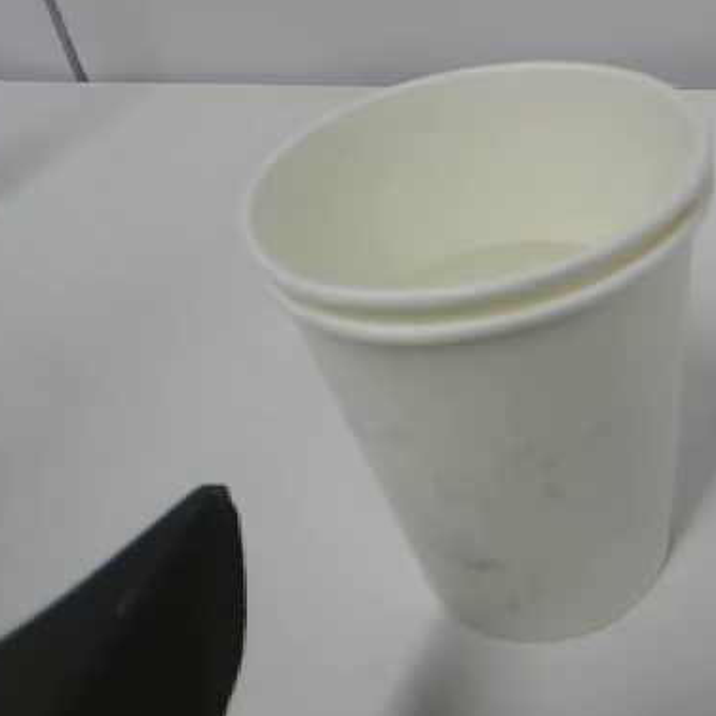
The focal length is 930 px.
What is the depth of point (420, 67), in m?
0.417
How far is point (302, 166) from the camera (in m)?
0.162
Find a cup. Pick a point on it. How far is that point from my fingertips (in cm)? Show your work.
Where the fingertips would meet: at (485, 537), depth ~ 12.1 cm
Cup: at (500, 414), depth ~ 13.0 cm
Forward = object depth - fingertip depth = 13.0 - 12.1 = 0.9 cm
Right of the fingertips ~ 0.2 cm
Down from the fingertips ~ -1.5 cm
Total distance = sqrt(forward**2 + right**2 + down**2) = sqrt(0.9**2 + 0.2**2 + (-1.5)**2) = 1.8 cm
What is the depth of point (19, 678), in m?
0.076
